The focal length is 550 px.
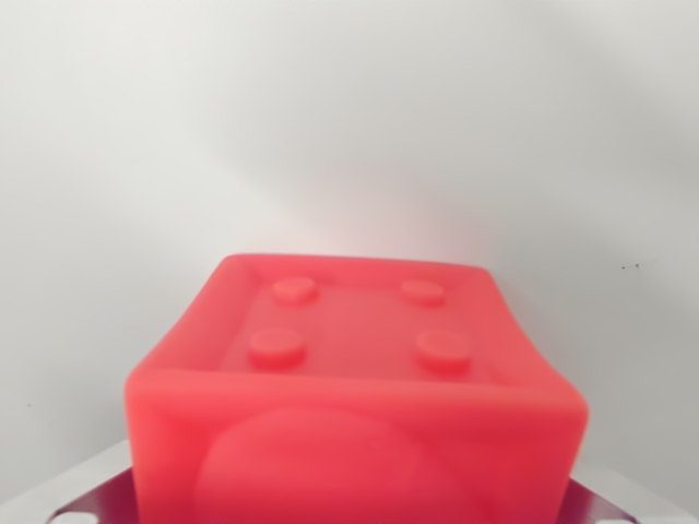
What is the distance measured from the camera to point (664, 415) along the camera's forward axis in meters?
0.126

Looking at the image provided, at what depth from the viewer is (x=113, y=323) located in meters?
0.118

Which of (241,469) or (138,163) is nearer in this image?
(241,469)

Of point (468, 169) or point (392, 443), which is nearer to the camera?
point (392, 443)

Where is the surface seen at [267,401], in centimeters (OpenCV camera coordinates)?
(-1.1, 1.6, 6.6)

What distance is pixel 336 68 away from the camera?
10.5 centimetres

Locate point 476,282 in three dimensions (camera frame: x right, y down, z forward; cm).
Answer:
(2.2, 0.4, 10.4)

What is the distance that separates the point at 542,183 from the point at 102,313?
9.5cm

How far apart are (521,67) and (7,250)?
10.9cm

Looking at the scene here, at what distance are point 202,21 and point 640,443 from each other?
0.130 meters

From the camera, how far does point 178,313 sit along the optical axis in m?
0.118

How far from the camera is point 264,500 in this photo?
0.071 m

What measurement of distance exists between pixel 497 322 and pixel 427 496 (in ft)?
0.097

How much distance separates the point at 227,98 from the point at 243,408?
0.210 ft

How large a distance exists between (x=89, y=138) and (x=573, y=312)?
0.105 m

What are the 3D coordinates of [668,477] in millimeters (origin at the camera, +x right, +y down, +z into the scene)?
(73, 50, 131)

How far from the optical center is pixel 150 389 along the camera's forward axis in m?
0.066

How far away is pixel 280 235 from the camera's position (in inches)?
4.48

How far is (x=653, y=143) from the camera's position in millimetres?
110

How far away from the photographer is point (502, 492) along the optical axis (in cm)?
7.3

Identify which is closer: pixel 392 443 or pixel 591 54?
pixel 392 443
